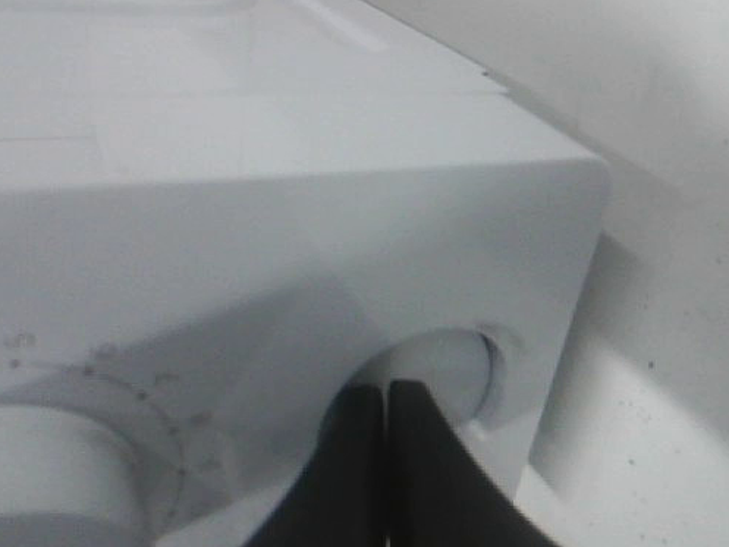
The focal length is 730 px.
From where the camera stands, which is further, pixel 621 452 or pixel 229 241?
pixel 621 452

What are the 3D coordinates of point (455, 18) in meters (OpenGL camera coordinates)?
(0.023, 0.064, -0.184)

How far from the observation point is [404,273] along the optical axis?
104mm

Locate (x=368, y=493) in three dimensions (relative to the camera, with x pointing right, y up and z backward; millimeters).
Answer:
(1, -26, -89)

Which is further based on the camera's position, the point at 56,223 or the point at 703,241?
the point at 703,241

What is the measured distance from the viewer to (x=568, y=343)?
0.16 meters

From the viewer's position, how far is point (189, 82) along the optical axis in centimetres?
11.1

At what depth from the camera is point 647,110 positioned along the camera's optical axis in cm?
13.1

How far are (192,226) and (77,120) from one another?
0.02 meters

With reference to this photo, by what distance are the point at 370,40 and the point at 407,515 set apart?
0.356 feet

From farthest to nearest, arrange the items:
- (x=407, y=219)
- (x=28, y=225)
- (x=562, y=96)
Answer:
(x=562, y=96), (x=407, y=219), (x=28, y=225)

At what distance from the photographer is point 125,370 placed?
91 millimetres

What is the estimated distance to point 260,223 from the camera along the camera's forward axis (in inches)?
3.53

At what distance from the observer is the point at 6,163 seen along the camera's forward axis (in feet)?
0.27

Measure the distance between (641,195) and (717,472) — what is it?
49mm

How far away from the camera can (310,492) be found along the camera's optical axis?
0.09 metres

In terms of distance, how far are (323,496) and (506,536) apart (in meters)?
0.02

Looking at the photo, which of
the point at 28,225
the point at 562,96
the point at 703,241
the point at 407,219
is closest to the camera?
the point at 28,225

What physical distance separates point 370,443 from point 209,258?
32 mm

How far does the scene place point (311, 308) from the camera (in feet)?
0.33

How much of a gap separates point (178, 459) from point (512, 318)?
5.5cm

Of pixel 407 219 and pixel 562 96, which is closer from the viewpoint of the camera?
pixel 407 219

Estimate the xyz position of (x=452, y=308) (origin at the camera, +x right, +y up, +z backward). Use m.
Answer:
(0.013, -0.005, -0.111)
